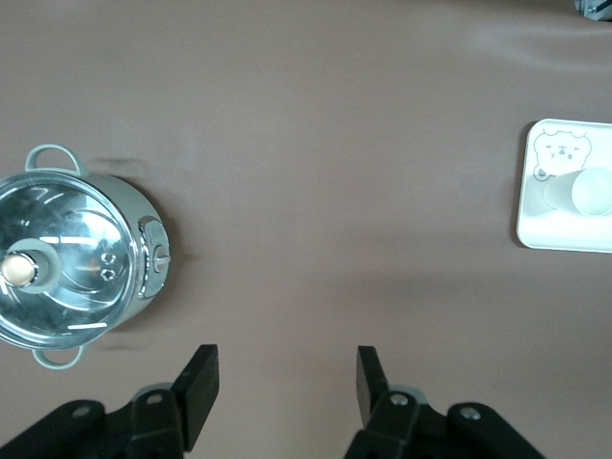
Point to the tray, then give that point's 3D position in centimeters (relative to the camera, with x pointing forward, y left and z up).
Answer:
(539, 226), at (64.7, -41.0, 0.6)

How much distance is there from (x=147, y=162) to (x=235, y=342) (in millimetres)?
341

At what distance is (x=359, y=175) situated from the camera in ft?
2.083

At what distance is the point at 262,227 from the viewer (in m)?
0.638

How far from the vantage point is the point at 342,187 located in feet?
2.086

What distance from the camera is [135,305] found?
1.758ft

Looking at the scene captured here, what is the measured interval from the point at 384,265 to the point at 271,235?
20.2 cm

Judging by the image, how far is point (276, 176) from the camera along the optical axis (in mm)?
631

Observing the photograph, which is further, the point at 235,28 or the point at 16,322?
the point at 235,28

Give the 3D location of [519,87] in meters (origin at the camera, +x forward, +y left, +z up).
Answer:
(0.631, -0.365, 0.242)

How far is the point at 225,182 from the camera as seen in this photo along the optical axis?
63.0 cm

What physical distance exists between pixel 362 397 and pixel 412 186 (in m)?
0.540

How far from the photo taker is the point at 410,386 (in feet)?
2.189

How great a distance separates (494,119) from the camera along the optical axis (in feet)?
2.081

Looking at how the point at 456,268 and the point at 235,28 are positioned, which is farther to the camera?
the point at 456,268

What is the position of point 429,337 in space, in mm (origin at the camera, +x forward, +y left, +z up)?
(661, -221, -192)

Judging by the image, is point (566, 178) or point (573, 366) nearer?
point (566, 178)

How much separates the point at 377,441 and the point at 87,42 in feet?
2.382
